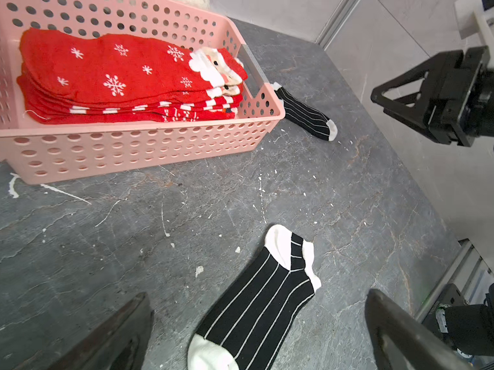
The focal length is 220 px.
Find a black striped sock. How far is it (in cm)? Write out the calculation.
Position in the image: (245, 327)
Edge pixels: (222, 296), (286, 334)
Size in pixels = √((286 - 222)² + (334 - 296)²) = 74 px
Real size ≈ 8.3 cm
Depth = focal length × real size / size in pixels = 220 × 8.3 / 74 = 24.7 cm
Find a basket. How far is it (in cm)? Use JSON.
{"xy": [49, 153], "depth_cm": 17.9}
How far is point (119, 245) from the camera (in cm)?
21.5
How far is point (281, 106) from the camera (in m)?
0.31
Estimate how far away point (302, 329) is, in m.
0.26
